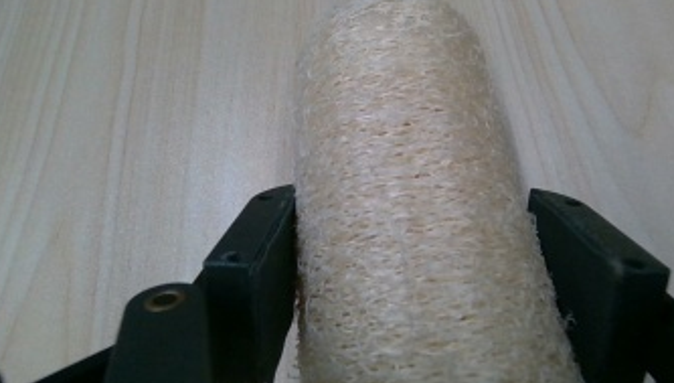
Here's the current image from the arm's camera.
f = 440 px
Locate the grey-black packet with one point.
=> Not found.
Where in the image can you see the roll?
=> [428, 238]
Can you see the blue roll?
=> No.
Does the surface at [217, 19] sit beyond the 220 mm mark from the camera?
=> No.
